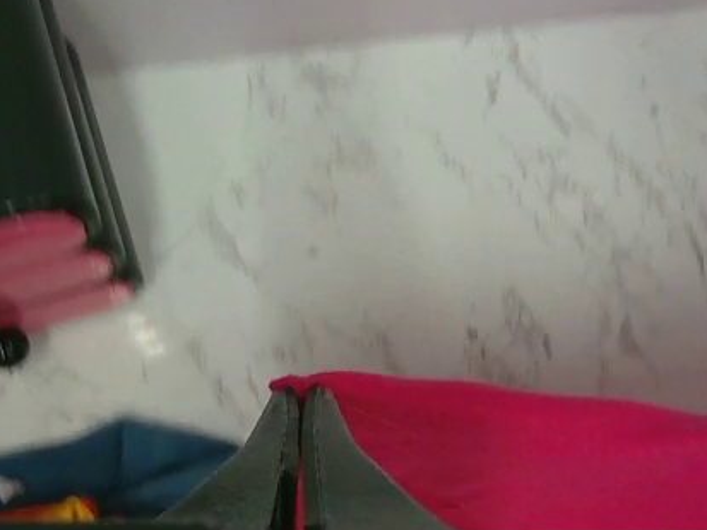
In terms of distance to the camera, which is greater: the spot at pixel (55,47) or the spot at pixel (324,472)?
Farther: the spot at pixel (55,47)

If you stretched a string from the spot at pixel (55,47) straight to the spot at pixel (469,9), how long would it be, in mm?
Best guess: 312 millimeters.

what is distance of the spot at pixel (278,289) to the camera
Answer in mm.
Approximately 491 millimeters.

